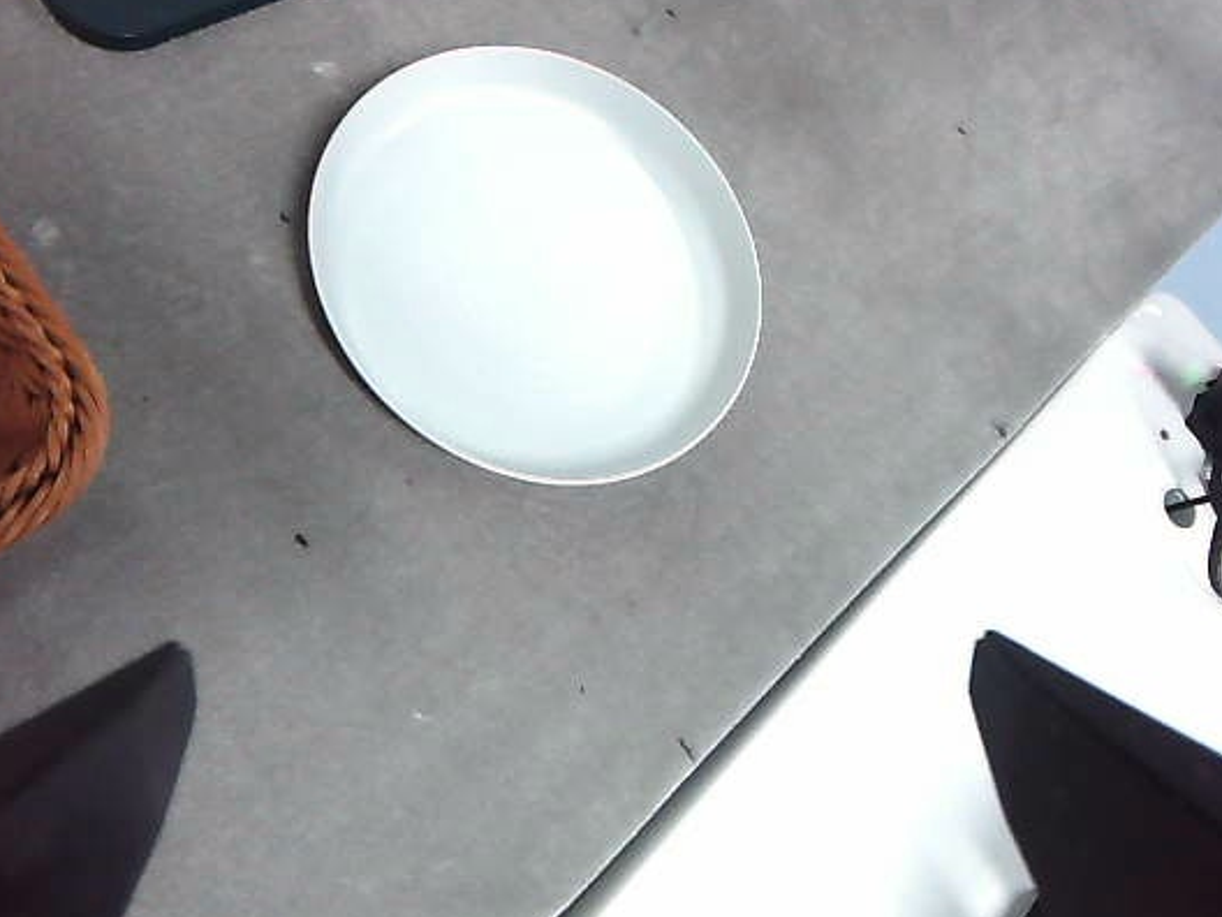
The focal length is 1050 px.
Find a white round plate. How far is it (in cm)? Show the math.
Position in the image: (535, 267)
Edge pixels: (366, 96), (705, 435)
Apparent size = √((705 − 366)² + (435 − 96)²) = 479 px
Actual size ≈ 18.8 cm
Depth = focal length × actual size / apparent size = 1050 × 18.8 / 479 = 41.2 cm
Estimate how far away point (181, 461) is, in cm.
35.7
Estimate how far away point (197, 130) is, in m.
0.40
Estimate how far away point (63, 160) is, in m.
0.37
